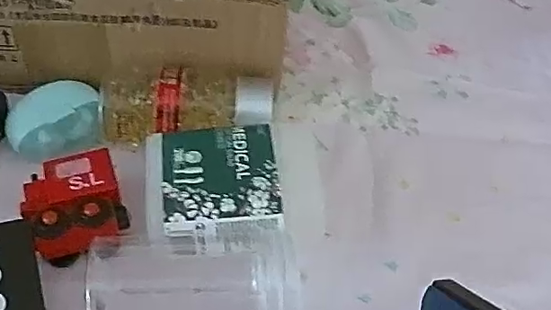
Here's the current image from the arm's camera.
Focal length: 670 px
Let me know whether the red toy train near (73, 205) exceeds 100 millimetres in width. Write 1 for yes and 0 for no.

0

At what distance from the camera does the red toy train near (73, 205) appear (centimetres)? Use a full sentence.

The red toy train near (73, 205) lies at roughly 32.3 centimetres from the camera.

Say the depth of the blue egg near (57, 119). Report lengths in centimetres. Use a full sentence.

In camera coordinates, the blue egg near (57, 119) has a depth of 36.6 centimetres.

